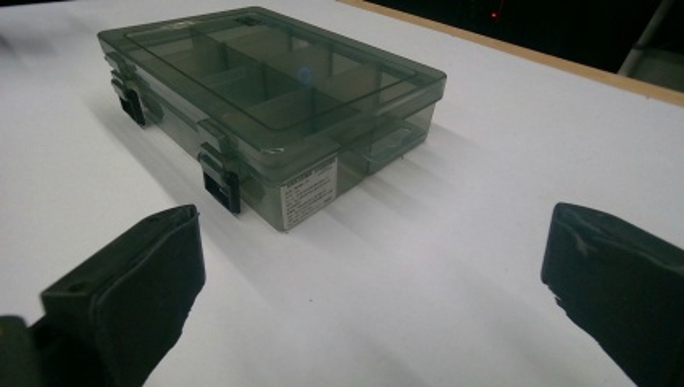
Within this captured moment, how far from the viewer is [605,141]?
0.250 metres

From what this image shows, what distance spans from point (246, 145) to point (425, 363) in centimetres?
11.1

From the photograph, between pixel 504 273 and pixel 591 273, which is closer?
pixel 591 273

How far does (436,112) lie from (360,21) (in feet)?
0.780

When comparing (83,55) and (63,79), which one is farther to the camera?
(83,55)

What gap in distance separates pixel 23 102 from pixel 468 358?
0.339 m

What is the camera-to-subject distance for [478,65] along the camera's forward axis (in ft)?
1.137

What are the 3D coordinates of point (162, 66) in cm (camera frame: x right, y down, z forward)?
(-10.3, -7.3, 20.0)

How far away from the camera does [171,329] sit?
7.3 cm

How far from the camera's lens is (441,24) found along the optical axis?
51.5 cm

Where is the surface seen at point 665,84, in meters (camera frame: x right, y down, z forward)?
(1.187, -0.398, 1.278)

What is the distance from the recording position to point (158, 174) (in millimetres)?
203

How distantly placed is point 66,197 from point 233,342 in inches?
5.14

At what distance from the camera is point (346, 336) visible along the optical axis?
0.136m

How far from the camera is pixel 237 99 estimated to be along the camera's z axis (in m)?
0.226

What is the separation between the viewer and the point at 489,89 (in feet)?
1.004

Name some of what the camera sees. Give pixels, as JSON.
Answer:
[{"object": "box", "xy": [266, 100]}]

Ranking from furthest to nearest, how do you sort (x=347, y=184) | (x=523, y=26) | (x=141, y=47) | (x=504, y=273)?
1. (x=523, y=26)
2. (x=141, y=47)
3. (x=347, y=184)
4. (x=504, y=273)
